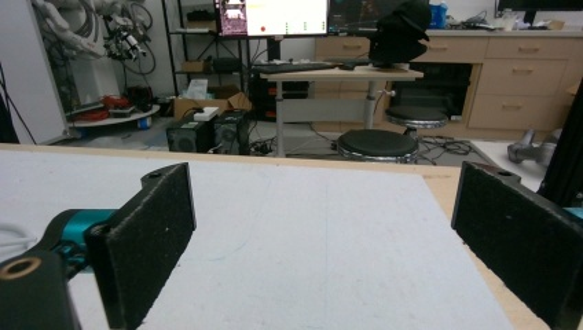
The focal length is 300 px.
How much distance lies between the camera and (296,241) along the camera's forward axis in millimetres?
271

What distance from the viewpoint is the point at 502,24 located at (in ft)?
7.669

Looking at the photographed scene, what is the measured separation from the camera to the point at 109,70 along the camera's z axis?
9.048 feet

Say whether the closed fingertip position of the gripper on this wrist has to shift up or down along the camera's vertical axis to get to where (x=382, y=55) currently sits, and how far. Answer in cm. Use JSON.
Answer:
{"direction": "up", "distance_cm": 54.4}

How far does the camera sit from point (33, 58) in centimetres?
184.2

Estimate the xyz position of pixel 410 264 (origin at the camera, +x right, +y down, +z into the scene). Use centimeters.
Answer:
(9.7, 8.2, 24.3)

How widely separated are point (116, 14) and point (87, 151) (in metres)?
2.900

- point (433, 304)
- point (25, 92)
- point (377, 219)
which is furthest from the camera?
point (25, 92)

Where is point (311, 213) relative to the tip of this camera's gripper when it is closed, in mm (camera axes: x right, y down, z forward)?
(12, 45, 200)

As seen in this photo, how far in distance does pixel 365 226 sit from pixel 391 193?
0.082m

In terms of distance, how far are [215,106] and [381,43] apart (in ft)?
5.008

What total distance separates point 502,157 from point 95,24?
3.338 metres

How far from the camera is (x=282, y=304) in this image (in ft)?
0.679

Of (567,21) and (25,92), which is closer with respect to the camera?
(25,92)

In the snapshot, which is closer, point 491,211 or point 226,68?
point 491,211

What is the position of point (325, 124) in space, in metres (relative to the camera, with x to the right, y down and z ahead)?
(0.297, -0.356, 2.674)

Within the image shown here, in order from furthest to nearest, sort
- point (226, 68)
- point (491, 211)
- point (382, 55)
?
point (226, 68), point (382, 55), point (491, 211)

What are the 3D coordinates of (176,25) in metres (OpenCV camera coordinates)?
(-1.184, -1.428, 3.055)

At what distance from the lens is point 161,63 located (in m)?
3.148

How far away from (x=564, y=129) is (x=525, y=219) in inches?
44.19

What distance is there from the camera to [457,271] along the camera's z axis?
0.773 feet

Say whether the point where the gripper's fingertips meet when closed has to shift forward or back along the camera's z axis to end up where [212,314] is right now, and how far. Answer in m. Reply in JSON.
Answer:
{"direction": "forward", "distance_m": 0.087}

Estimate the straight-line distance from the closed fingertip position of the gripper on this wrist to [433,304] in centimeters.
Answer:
15.9

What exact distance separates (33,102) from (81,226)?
7.984ft

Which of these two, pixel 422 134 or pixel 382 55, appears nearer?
pixel 382 55

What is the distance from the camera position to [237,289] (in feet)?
0.718

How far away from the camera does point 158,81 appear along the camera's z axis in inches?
126.43
